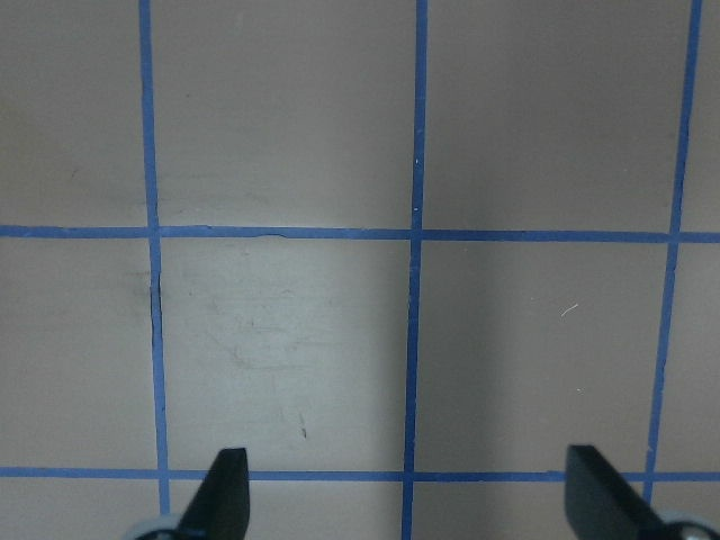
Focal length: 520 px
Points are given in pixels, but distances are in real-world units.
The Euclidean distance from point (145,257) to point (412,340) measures 26.0 cm.
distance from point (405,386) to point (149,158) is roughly 31.7 cm
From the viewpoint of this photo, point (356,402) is 50.3 cm away.
